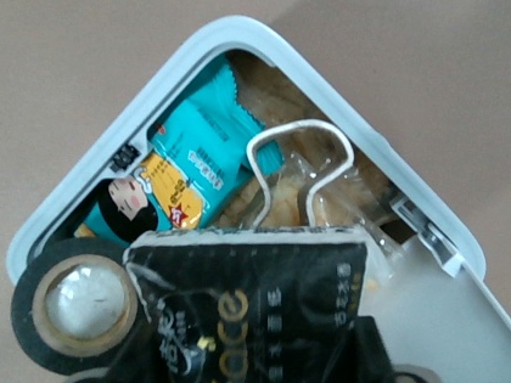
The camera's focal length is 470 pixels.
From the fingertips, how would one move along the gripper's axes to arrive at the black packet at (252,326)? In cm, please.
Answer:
0.0 cm to the left; 1.8 cm up; 3.0 cm back
